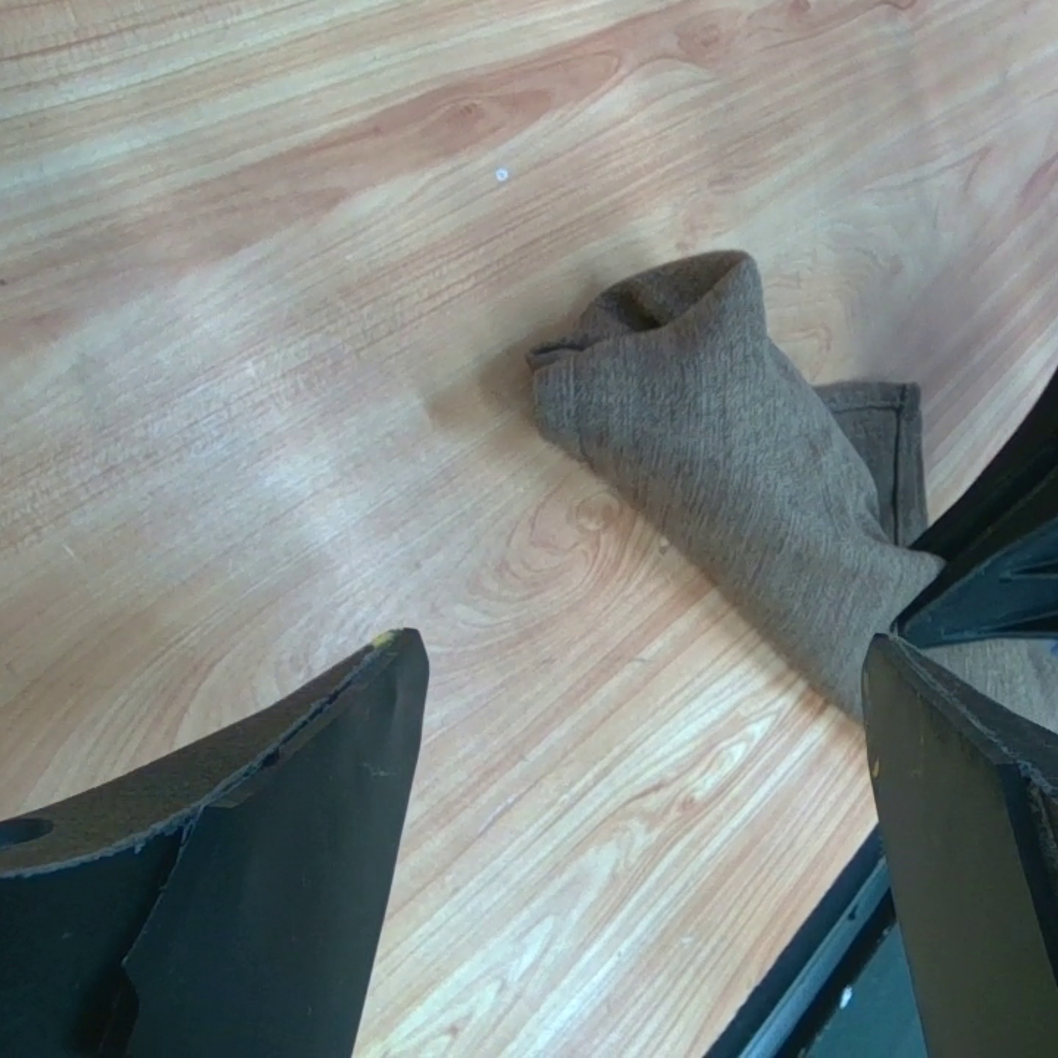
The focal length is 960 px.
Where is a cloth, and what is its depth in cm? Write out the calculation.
Position in the image: (769, 465)
Opposite edges: (603, 293), (920, 589)
Apparent size = √((920 − 603)² + (589 − 293)²) = 434 px
Physical size ≈ 12.3 cm
Depth = focal length × physical size / apparent size = 960 × 12.3 / 434 = 27.2 cm
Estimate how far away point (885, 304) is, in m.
0.33
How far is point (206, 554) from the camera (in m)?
0.19
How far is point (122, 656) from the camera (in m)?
0.18
